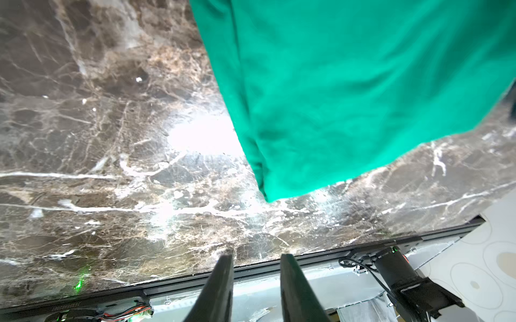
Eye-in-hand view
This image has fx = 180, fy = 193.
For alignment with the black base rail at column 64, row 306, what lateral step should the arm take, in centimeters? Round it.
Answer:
left: 29 cm
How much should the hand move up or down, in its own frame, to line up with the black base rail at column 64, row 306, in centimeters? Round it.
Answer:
down: 21 cm
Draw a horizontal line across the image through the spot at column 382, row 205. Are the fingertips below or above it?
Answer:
below
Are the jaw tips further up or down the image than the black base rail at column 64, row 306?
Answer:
up
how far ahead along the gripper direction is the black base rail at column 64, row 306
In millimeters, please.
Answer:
86 mm
